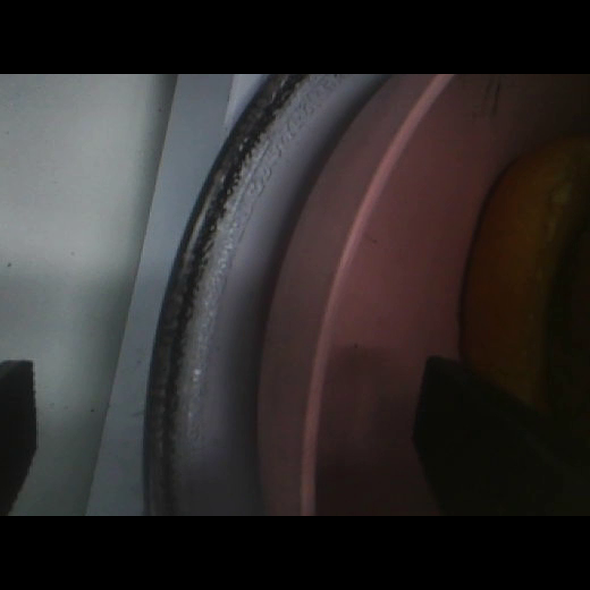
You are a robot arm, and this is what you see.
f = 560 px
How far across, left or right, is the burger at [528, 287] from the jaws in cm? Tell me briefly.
Should be 8.8 centimetres to the right.
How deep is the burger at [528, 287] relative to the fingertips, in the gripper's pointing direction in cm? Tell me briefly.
The burger at [528, 287]: 4.8 centimetres.
